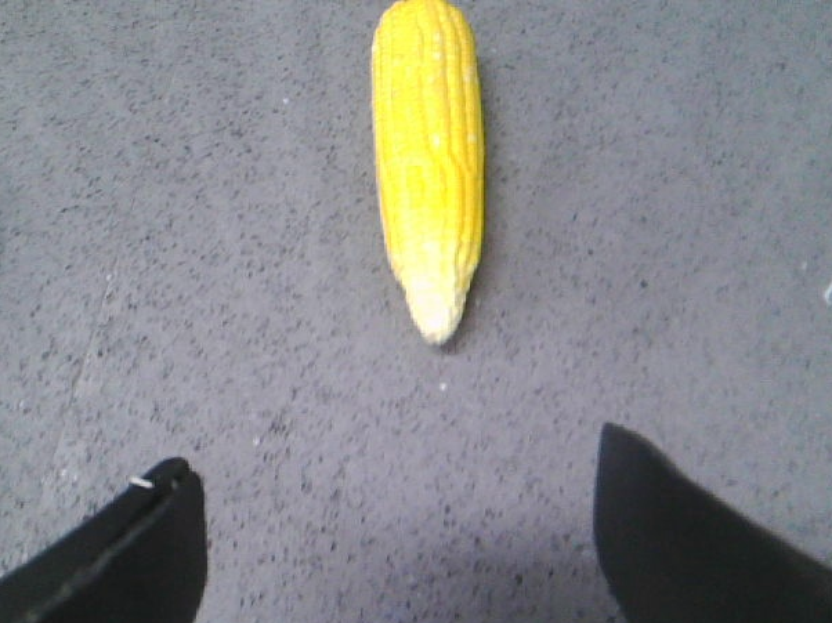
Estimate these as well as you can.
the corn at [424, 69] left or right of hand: right
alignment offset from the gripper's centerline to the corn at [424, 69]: right by 0.4 in; up by 2.6 in
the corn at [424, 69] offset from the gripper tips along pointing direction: 9.0 in
